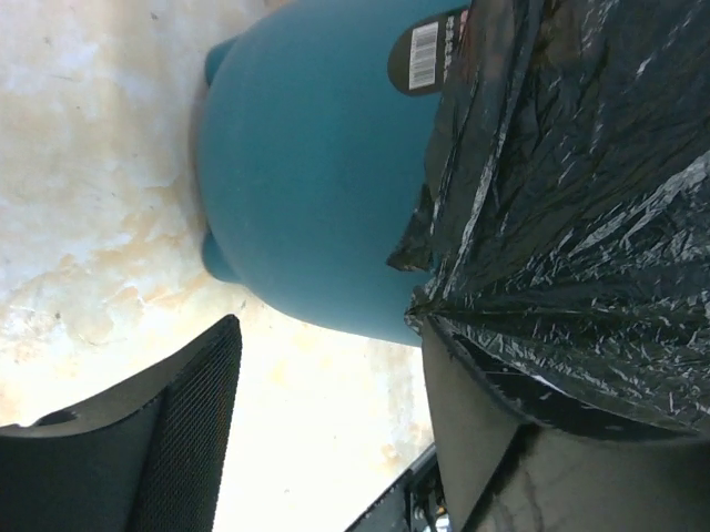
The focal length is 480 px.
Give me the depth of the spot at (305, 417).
0.383 m.
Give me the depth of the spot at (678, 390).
0.134 m.
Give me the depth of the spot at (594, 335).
0.138 m.
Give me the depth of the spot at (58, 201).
0.213 m.
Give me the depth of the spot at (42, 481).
0.048 m.
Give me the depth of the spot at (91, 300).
0.228 m.
